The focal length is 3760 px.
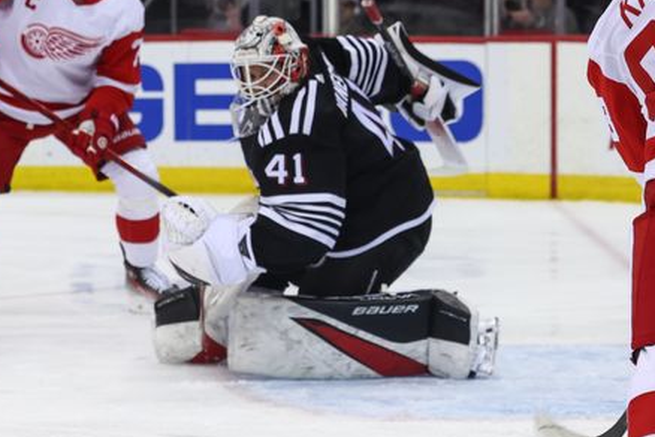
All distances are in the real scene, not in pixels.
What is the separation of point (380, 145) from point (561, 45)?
25.4 ft

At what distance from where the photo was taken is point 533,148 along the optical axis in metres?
15.7

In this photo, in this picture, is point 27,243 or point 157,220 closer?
point 157,220

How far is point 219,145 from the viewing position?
1613 centimetres

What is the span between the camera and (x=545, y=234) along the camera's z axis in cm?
1326

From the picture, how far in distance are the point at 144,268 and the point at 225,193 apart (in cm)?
567

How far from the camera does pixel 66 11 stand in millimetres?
10153

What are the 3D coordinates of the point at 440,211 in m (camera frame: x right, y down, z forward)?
(0.44, -0.03, 14.79)

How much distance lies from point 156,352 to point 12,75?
6.57ft

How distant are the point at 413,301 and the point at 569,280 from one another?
328cm

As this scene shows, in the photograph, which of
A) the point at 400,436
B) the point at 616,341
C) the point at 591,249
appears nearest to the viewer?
the point at 400,436

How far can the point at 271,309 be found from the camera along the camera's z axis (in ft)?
25.8

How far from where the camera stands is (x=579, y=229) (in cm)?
1352

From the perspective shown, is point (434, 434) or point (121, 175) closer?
point (434, 434)

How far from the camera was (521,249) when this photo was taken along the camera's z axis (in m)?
12.5

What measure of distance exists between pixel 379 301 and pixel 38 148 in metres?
8.76

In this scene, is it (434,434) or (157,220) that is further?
(157,220)

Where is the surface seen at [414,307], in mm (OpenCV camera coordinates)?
(181, 184, 7798)

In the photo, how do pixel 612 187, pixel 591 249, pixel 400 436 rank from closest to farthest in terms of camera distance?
pixel 400 436, pixel 591 249, pixel 612 187

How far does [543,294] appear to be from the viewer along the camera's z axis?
34.5 ft

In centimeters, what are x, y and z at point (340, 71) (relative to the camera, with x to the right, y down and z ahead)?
(3, -33, 841)

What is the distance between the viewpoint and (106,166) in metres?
10.4

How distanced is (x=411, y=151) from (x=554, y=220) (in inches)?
233
